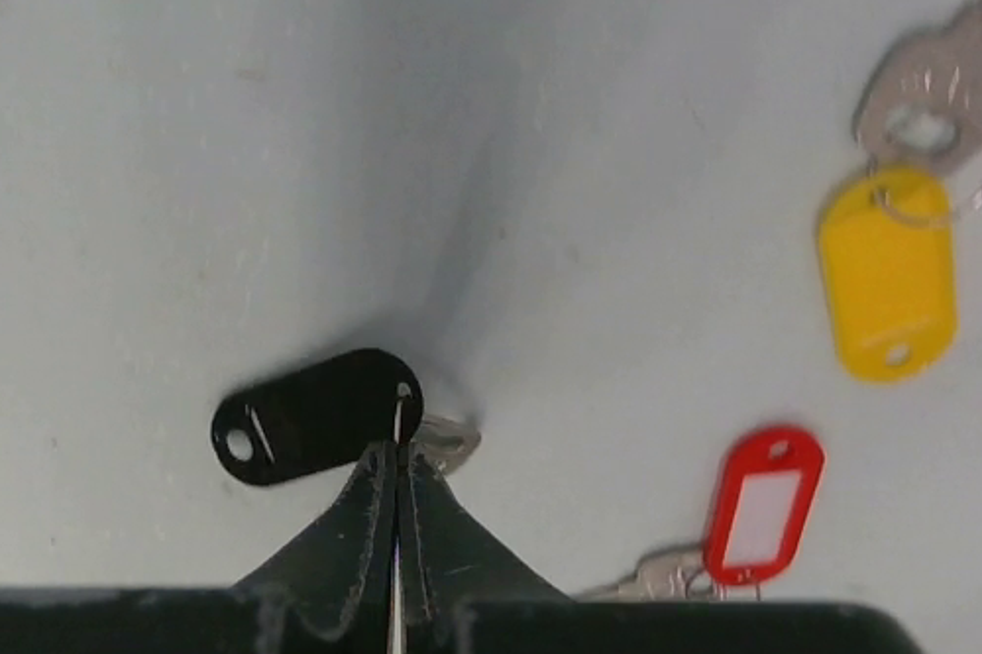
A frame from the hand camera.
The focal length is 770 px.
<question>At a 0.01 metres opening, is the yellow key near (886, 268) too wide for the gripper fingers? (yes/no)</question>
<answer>yes</answer>
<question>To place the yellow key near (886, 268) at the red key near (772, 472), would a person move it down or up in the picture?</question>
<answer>down</answer>
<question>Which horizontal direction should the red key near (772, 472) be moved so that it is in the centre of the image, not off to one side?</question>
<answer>left</answer>
